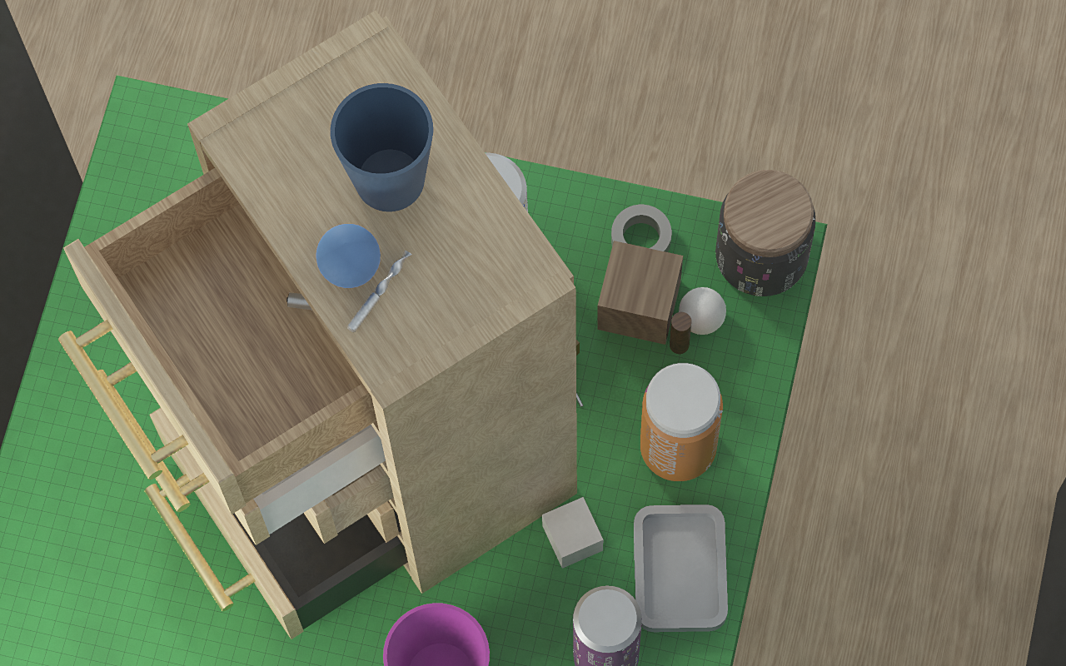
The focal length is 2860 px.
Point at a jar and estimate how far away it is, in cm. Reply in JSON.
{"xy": [680, 422], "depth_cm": 226.0}
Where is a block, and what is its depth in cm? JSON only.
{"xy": [572, 532], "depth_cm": 233.2}
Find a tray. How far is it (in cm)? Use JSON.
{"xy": [680, 568], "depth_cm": 235.2}
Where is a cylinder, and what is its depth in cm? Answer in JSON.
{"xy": [680, 333], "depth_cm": 236.8}
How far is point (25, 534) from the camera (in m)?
2.374
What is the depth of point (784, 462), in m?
3.037
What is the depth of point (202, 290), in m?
2.020
